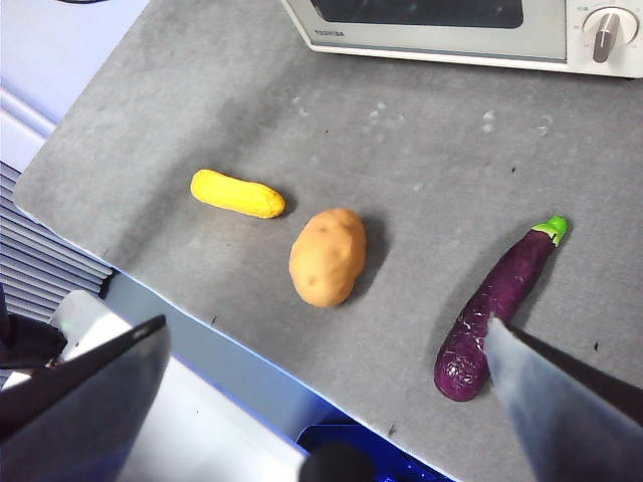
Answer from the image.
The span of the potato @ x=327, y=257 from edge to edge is 6.8 cm.
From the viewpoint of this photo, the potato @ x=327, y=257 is 38.5 cm away.
